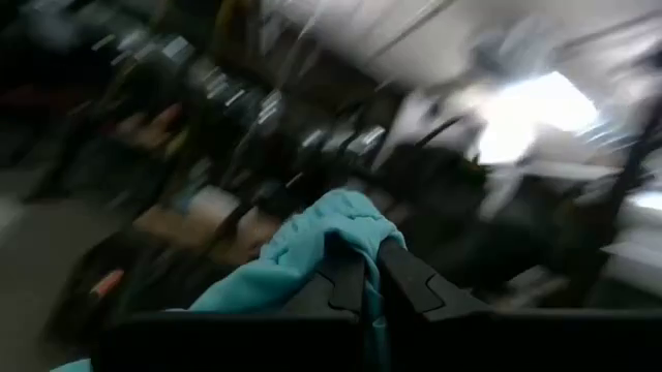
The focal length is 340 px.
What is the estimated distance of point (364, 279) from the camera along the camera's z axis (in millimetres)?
73

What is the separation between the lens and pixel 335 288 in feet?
0.217

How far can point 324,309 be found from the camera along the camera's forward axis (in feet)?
0.193

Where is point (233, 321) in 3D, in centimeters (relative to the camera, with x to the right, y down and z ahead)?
(-1.1, 1.4, 3.5)

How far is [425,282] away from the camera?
0.069m

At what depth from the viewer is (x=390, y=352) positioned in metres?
0.076

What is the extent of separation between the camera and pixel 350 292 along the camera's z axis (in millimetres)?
64

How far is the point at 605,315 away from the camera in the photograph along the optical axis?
3.5 cm

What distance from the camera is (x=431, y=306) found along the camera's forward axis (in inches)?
2.34

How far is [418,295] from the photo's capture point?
0.063 meters
